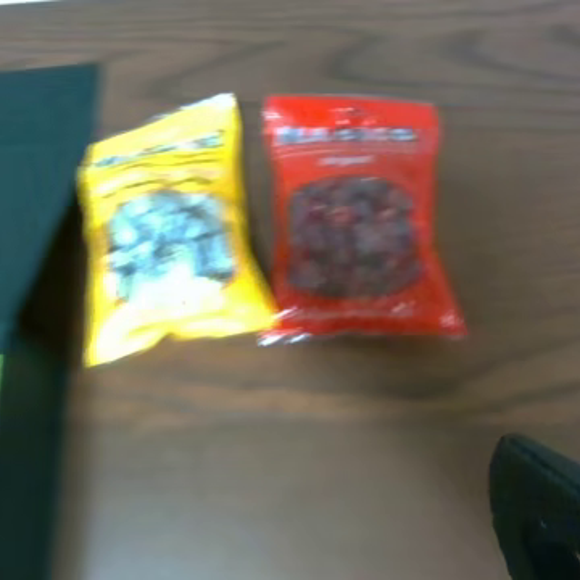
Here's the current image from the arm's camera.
In terms of width, is the yellow packet near (x=176, y=282) smaller than 10 inches? Return JSON. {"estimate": true}
Horizontal centring check: should the yellow packet near (x=176, y=282) move left or right, with the camera held still? Return JSON. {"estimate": "right"}
Hey, how would you shift the red packet near (x=358, y=279) so it ends up where the yellow packet near (x=176, y=282) is? Use the camera's left/right, up/down and forward/back. In inches, please. Use signs: + is left and down and forward. Return JSON. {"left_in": 4.1, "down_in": 0.1, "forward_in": 0.4}
